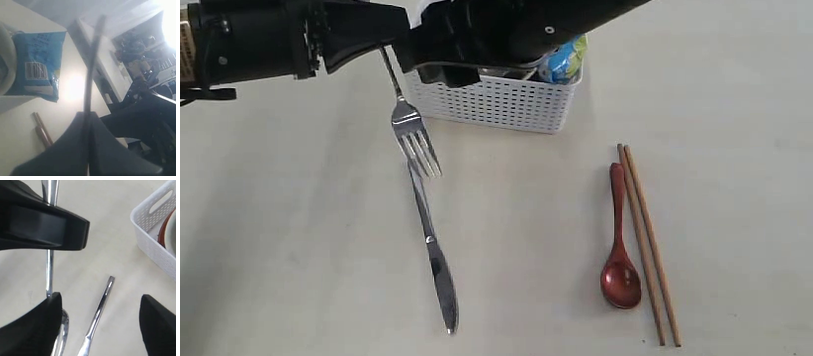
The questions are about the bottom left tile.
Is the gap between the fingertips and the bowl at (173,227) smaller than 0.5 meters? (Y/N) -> Y.
